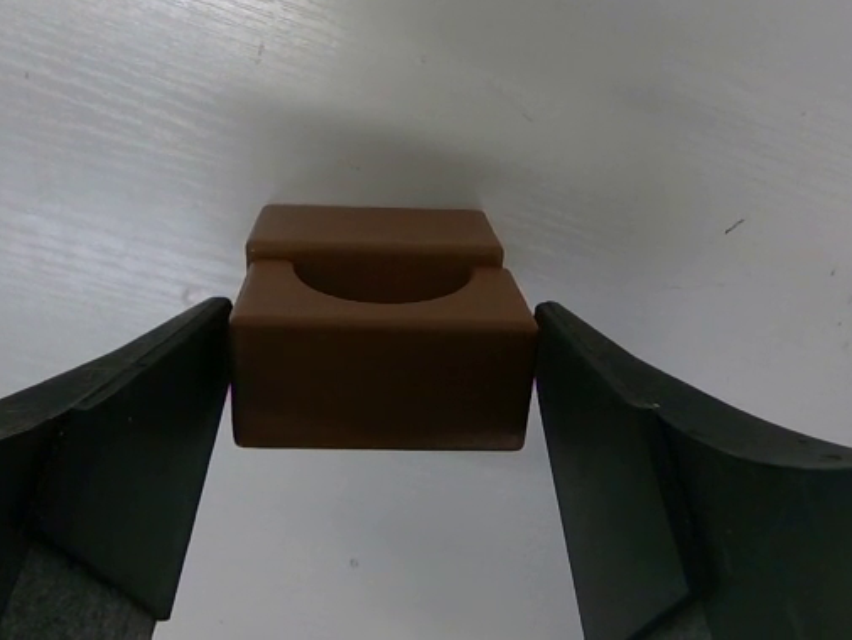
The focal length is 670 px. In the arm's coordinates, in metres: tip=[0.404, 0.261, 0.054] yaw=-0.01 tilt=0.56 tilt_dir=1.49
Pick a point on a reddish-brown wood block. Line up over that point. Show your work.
Reddish-brown wood block: pixel (383, 367)
Spot straight below the gripper: (380, 314)
Gap right in the picture ≈ 0.000 m
Gap up in the picture ≈ 0.000 m
Picture right, in the arm's axes = (cos(yaw), sin(yaw)) = (cos(-0.01), sin(-0.01)) = (1.000, -0.010)
Picture up, in the arm's axes = (-sin(yaw), cos(yaw)) = (0.010, 1.000)
Move = gap right * picture right + gap up * picture up = 0.000 * (1.000, -0.010) + 0.000 * (0.010, 1.000) = (0.000, 0.000) m
Target = tip + move = (0.404, 0.261) + (0.000, 0.000) = (0.404, 0.261) m
Length of the move = sqrt(0.000^2 + 0.000^2) = 0.000 m
Already lined up (within 0.02 m)? 0.000 < 0.02, so yes
